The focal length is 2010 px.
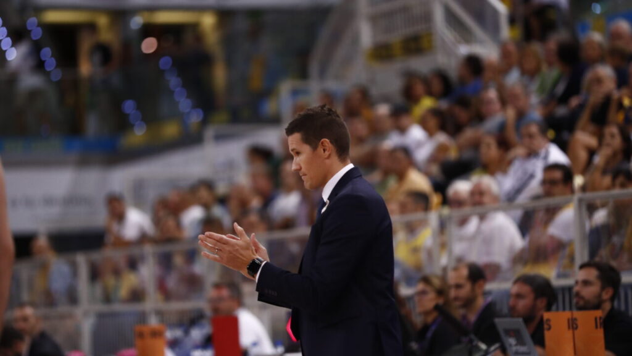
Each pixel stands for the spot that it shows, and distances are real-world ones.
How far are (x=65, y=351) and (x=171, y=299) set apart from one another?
3029 millimetres

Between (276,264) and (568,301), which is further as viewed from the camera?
(276,264)

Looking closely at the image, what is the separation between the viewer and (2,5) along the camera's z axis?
3869 centimetres

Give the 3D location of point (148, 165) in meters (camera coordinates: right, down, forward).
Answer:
(-2.89, -0.21, 34.62)

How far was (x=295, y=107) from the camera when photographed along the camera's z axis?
92.7 feet

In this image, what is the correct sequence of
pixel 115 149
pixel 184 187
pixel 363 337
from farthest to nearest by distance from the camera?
pixel 115 149, pixel 184 187, pixel 363 337

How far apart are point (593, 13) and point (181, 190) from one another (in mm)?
7035

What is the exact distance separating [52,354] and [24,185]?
18867 mm

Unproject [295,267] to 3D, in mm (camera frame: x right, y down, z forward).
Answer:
(-171, 765, 17109)

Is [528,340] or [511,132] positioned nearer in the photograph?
[528,340]

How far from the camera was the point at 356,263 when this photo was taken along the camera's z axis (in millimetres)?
7148

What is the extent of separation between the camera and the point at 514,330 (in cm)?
948

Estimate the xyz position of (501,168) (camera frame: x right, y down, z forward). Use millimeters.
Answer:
(1642, -85, 17797)

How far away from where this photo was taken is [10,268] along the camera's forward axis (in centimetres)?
483

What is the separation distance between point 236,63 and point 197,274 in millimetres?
12915

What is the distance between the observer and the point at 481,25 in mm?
27297

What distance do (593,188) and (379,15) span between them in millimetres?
16380

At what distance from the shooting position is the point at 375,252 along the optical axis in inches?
286

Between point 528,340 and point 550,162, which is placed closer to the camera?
point 528,340

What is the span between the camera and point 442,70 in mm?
24859

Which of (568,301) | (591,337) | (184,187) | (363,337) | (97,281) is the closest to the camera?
(363,337)

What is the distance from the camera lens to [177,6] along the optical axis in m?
45.4

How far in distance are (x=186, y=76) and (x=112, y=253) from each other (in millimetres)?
11836
